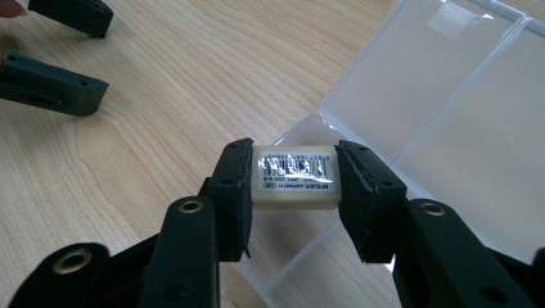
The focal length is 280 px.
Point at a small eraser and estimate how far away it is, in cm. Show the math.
Position in the image: (296, 179)
Edges: (296, 146), (296, 208)
Apparent size = 208 - 146 = 62 px
Real size ≈ 2.2 cm
Depth = focal length * real size / apparent size = 280 * 2.2 / 62 = 9.9 cm
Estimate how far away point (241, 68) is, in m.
0.18
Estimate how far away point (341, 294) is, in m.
0.11
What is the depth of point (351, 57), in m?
0.19
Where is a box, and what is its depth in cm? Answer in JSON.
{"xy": [436, 98], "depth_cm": 11.4}
